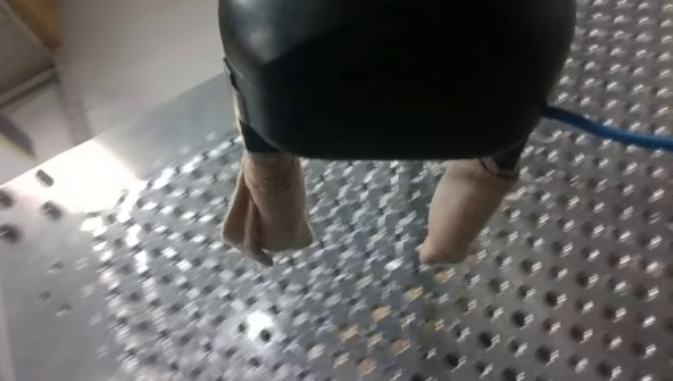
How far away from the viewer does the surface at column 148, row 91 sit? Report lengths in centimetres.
~128.9 centimetres
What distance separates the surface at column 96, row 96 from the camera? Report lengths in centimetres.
~130.7 centimetres
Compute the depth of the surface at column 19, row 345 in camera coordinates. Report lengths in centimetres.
~28.1 centimetres
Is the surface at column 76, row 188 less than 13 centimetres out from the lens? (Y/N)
N
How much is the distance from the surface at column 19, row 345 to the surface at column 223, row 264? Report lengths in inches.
~5.0 inches
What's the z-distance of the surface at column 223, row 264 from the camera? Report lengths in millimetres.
~287 millimetres
